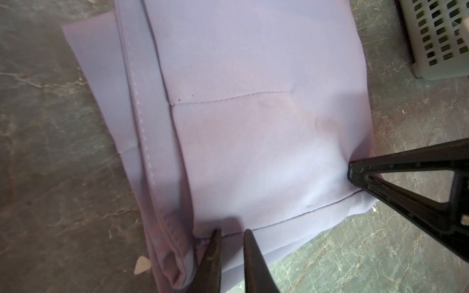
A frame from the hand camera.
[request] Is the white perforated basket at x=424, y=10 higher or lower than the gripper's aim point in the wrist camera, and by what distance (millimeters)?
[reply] up 139
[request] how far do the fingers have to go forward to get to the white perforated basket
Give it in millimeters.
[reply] 205
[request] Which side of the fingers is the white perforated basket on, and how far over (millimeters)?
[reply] right 257
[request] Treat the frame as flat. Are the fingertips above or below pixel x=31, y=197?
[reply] below
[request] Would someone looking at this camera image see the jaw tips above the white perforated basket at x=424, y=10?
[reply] no
